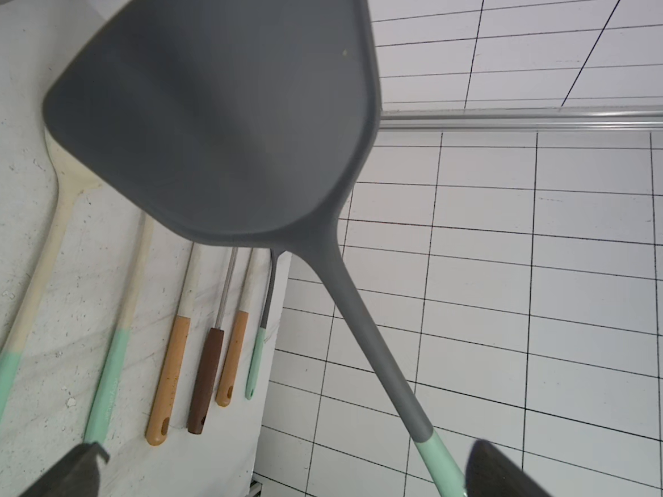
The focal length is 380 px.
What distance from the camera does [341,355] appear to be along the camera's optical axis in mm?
733

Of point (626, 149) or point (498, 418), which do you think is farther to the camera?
point (626, 149)

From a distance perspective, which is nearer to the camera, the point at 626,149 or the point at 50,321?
the point at 50,321

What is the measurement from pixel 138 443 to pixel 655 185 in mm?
841

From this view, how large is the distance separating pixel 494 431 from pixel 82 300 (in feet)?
2.07

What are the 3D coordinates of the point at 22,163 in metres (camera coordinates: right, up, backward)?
(-0.204, 0.053, -0.221)

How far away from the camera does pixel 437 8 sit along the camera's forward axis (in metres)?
0.57

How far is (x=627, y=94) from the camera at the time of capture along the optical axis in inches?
27.92

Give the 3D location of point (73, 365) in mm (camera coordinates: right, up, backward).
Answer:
(-209, -89, -280)

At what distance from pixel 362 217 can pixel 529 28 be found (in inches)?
14.94

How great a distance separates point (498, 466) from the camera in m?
0.09

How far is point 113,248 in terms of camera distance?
0.31 meters

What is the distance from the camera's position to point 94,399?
0.30m

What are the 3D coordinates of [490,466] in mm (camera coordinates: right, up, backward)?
(33, -44, -90)

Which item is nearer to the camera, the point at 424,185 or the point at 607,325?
the point at 607,325

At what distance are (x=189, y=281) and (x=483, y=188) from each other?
22.80 inches

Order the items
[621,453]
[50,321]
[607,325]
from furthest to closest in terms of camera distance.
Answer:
[607,325] → [621,453] → [50,321]

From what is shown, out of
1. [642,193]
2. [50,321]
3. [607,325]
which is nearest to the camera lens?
[50,321]

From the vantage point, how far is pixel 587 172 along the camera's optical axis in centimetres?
74.2

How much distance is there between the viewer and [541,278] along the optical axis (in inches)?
27.87

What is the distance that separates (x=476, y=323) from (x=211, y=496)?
0.50 m

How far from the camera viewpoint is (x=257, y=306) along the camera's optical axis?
62.4 centimetres

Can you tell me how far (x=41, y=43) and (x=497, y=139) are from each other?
0.76 m
